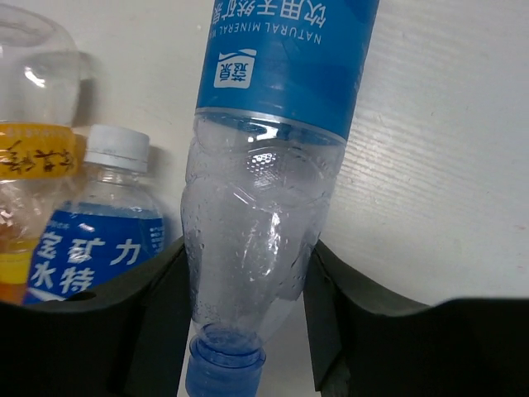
Is the robot's tool lined up with the blue-labelled bottle at column 283, row 64, allowing 4.5 centimetres of error?
No

Tell me the along-axis distance from the gripper's tips to the blue-labelled bottle at column 283, row 64. I need it in cm. Number only.
1.5

